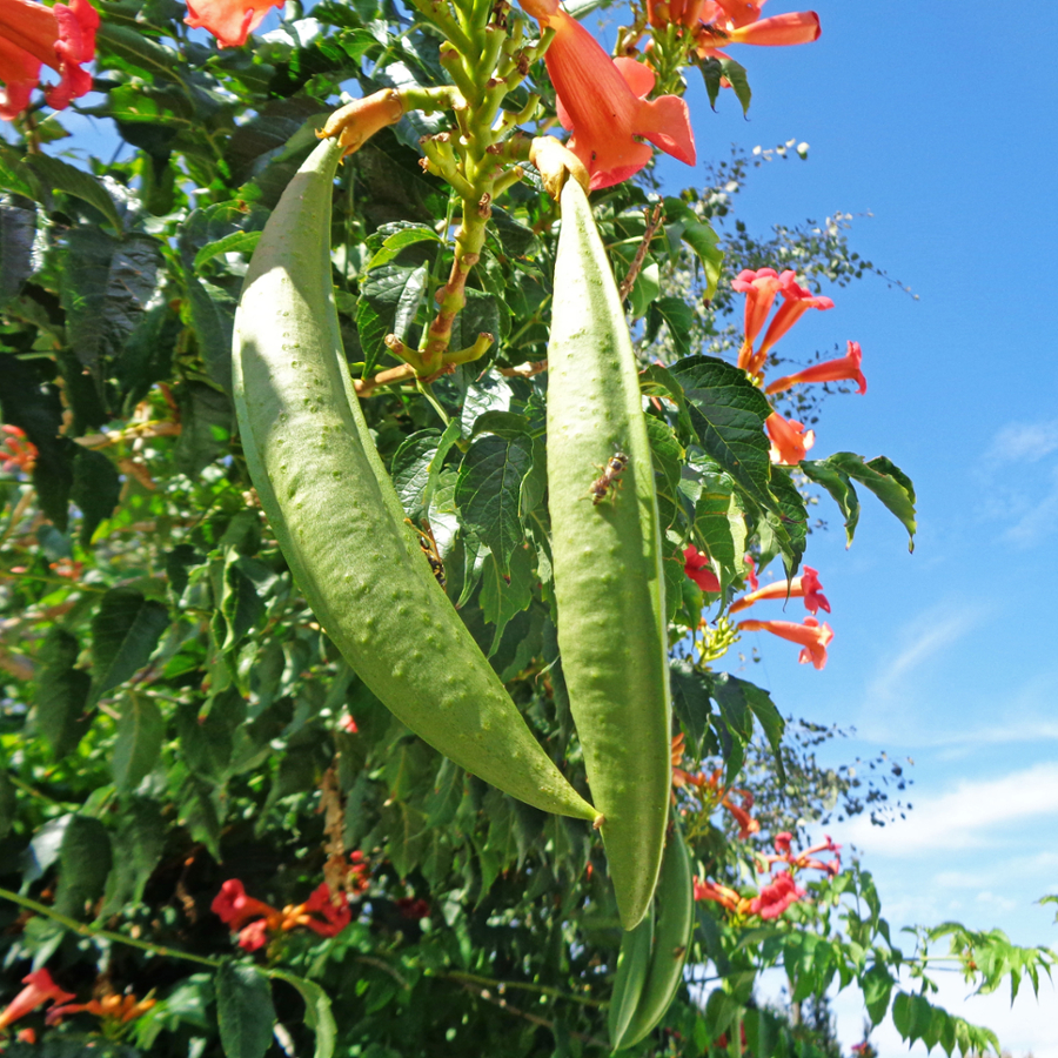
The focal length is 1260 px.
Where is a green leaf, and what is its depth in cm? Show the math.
Pixel: (730, 423)
Opposite edges: (697, 357), (788, 546)
Size in pixels = sqrt((788 - 697)^2 + (546 - 357)^2) = 210 px
True size ≈ 6.3 cm
Distance = focal length * true size / size in pixels = 1260 * 6.3 / 210 = 37.8 cm
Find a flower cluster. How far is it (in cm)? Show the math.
Pixel: (289, 916)
Opposite edges: (223, 922), (367, 882)
Size in pixels = sqrt((367 - 223)^2 + (922 - 882)^2) = 149 px
True size ≈ 9.6 cm
Distance = focal length * true size / size in pixels = 1260 * 9.6 / 149 = 81.2 cm
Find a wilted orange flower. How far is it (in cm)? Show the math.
Pixel: (829, 372)
Opposite edges: (767, 387), (862, 362)
Size in pixels = sqrt((862 - 767)^2 + (387 - 362)^2) = 98 px
True size ≈ 4.9 cm
Distance = focal length * true size / size in pixels = 1260 * 4.9 / 98 = 63.0 cm
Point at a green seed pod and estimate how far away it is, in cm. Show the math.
Pixel: (608, 557)
Opposite edges: (575, 185), (636, 924)
Size in pixels = sqrt((636 - 575)^2 + (924 - 185)^2) = 742 px
True size ≈ 13.6 cm
Distance = focal length * true size / size in pixels = 1260 * 13.6 / 742 = 23.1 cm
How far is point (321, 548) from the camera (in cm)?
23.9
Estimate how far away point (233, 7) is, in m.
0.331
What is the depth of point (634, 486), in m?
0.233
